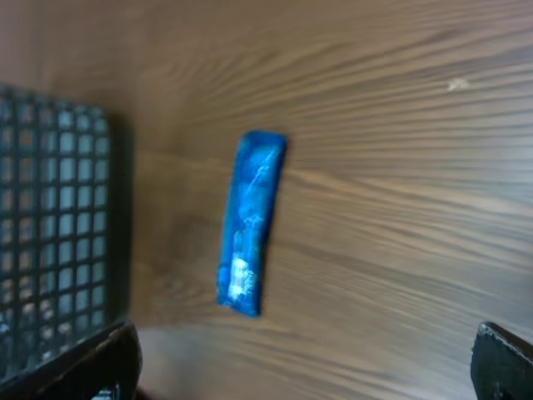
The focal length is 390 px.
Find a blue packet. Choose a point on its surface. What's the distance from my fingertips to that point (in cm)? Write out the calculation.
Where the fingertips would meet: pixel (302, 343), depth ~ 9.5 cm
Blue packet: pixel (263, 145), depth ~ 38.8 cm
Ahead = object depth - fingertip depth = 38.8 - 9.5 = 29.3 cm
Right of the fingertips ~ -4.0 cm
Down from the fingertips ~ -8.9 cm
Distance = sqrt(ahead**2 + right**2 + down**2) = sqrt(29.3**2 + (-4.0)**2 + (-8.9)**2) = 30.9 cm
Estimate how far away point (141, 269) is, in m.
0.58
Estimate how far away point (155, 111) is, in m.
0.54
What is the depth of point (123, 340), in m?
0.09
